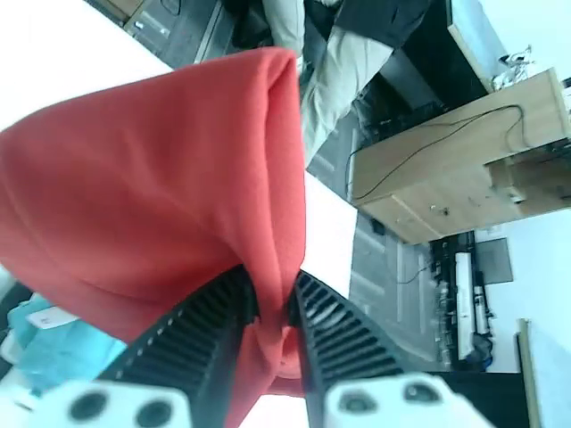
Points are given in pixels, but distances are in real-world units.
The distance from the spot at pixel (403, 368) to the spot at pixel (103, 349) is 245 millimeters.
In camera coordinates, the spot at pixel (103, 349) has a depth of 271 millimeters.
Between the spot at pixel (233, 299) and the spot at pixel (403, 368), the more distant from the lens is the spot at pixel (233, 299).
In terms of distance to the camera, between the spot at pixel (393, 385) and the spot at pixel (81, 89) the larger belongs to the spot at pixel (81, 89).
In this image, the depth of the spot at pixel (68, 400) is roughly 72 millimeters.
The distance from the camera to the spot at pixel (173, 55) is 1301 millimeters.
